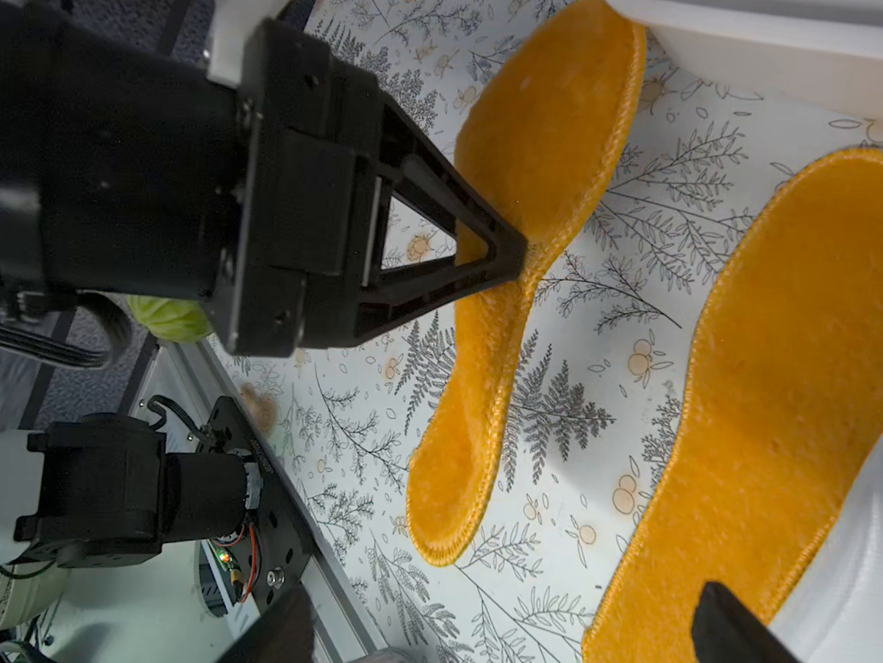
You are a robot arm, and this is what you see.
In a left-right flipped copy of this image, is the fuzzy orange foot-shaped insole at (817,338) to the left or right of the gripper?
Left.
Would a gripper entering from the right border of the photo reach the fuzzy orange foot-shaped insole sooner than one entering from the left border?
Yes.
